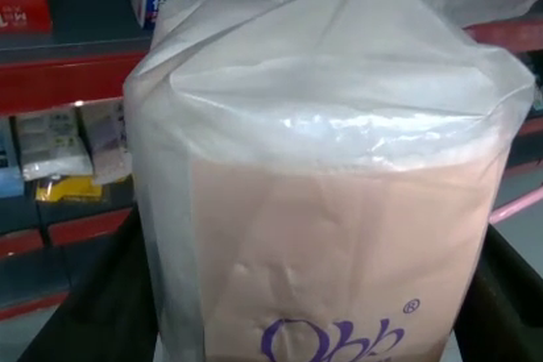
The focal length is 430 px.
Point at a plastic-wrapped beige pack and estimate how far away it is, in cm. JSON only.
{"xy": [326, 113], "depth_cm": 6.6}
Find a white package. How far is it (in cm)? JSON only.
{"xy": [53, 152], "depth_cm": 66.2}
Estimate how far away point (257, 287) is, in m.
0.078
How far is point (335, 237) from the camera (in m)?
0.072
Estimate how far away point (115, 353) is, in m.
0.076
